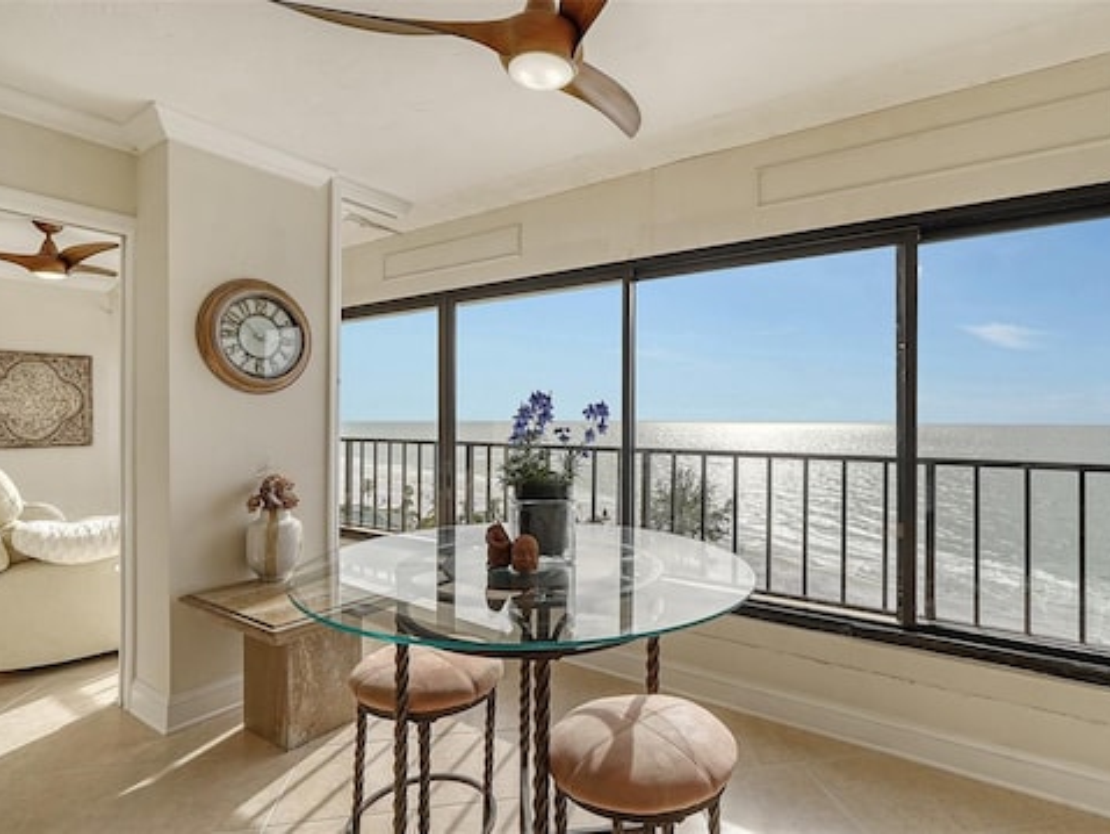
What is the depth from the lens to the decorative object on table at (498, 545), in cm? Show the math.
Opposite edges: (497, 522), (500, 568)
Real span across the line of sight ≈ 13.0 cm
Span in the image = √((500 - 497)² + (568 - 522)²) = 46 px
Focal length ≈ 640 px
Depth = focal length × real span / span in the image = 640 × 13.0 / 46 = 180.9 cm
